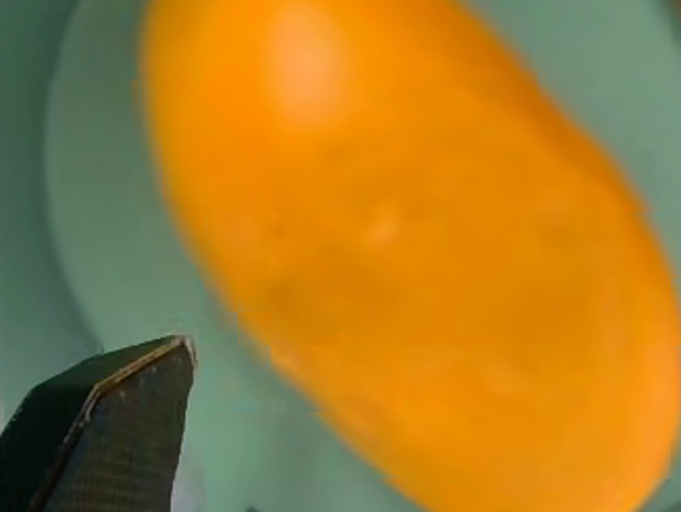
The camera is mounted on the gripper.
Operator: Taking 0.2 metres as the threshold, is the surface at (602, 175) beyond it from the camera? True or false?
Robot: false
Operator: What is the depth value of the mango seen at (405, 346)?
Robot: It's about 0.111 metres away.
Operator: Could you check if the surface at (452, 3) is closer to the camera than 0.3 metres? True or false?
Robot: true
Operator: What distance separates the surface at (313, 394) from the camera?
Robot: Approximately 0.117 metres.
Operator: Looking at this photo, what's the depth of the surface at (348, 325)?
Robot: Its depth is about 0.111 metres.
Operator: How far away from the viewer does the surface at (132, 315) sit?
Robot: The camera is 0.149 metres from the surface at (132, 315).
Operator: Estimate the distance from the camera to the surface at (355, 248).
Robot: Roughly 0.109 metres from the viewpoint.
